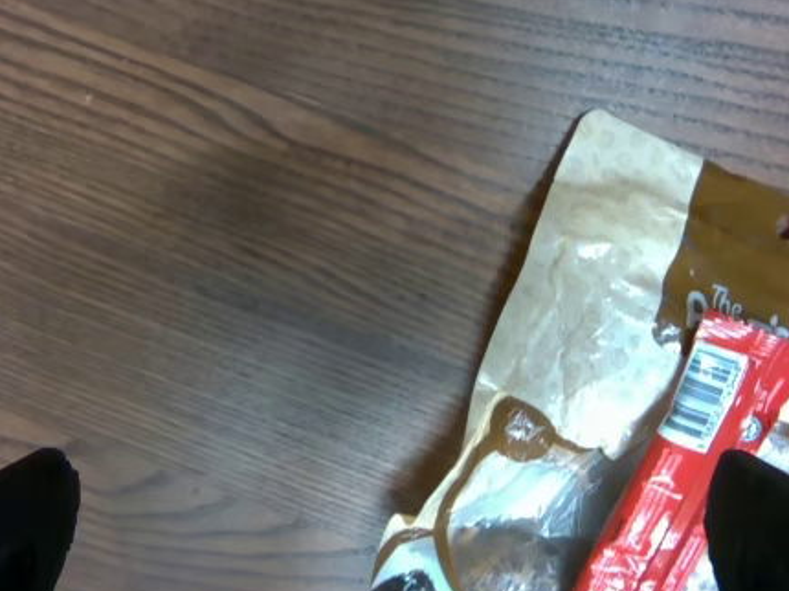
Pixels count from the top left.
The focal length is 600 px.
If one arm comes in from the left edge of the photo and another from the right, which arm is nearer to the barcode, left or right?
right
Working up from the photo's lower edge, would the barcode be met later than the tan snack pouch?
no
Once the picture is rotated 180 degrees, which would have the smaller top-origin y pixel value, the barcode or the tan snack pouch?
the barcode
